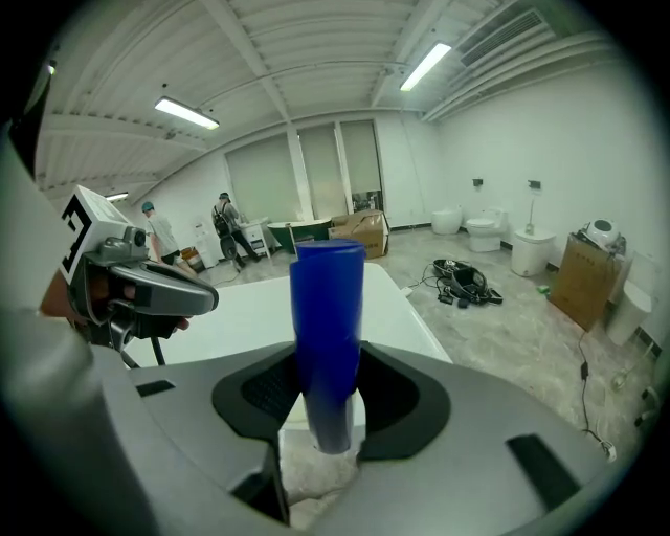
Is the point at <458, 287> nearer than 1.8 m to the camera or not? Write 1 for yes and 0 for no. 1
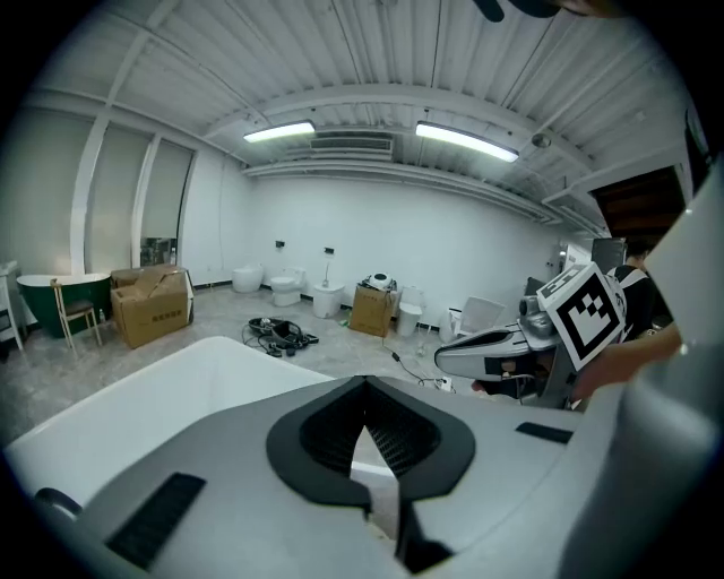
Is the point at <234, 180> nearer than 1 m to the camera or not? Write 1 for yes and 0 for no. 0
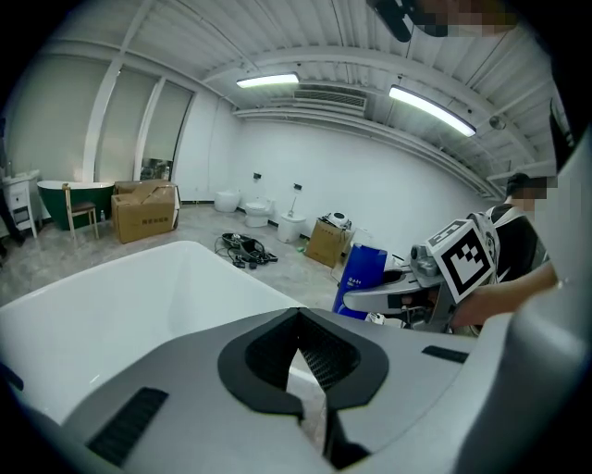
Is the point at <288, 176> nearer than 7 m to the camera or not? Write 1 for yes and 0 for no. 1
